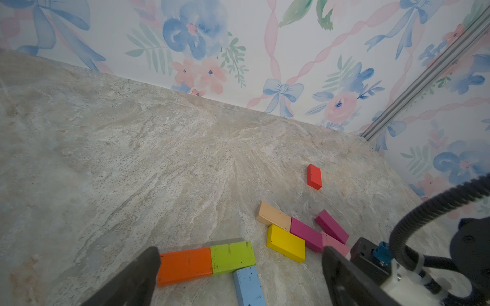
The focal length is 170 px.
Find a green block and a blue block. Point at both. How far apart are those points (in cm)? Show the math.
Green block: pixel (232, 256), depth ≈ 22.2 cm
Blue block: pixel (249, 287), depth ≈ 20.6 cm
Difference in the image plane ≈ 3.4 cm
Depth difference = 22.2 − 20.6 = 1.6 cm
Total distance = √(difference in the image plane² + depth difference²) = √(3.4² + 1.6²) = 3.8 cm
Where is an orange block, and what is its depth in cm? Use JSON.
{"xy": [185, 266], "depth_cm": 19.7}
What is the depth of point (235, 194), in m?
0.302
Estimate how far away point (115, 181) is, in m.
0.245
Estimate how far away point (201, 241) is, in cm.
23.4
